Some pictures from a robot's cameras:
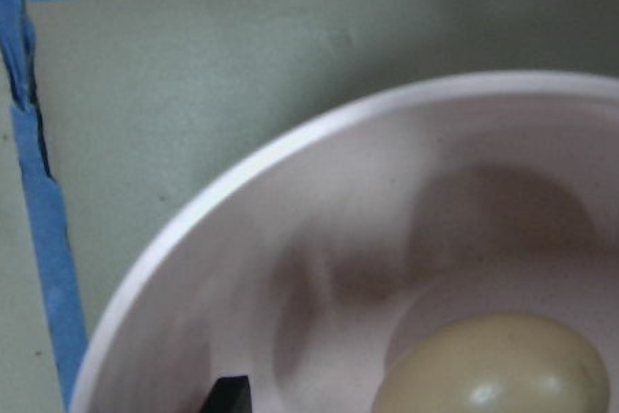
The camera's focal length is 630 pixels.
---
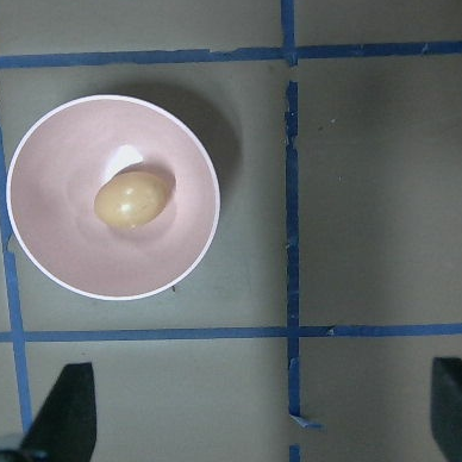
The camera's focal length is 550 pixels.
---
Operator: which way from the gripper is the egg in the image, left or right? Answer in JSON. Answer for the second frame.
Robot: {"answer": "left"}
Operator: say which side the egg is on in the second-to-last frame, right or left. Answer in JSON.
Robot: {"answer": "right"}
